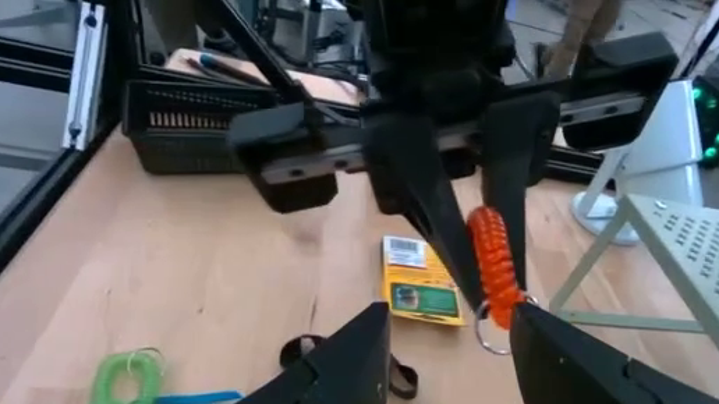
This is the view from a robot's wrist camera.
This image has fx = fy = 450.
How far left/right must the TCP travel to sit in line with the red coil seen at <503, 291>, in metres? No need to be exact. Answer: Around 0.02 metres to the right.
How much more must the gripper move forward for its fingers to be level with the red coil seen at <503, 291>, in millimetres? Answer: Approx. 39 millimetres.
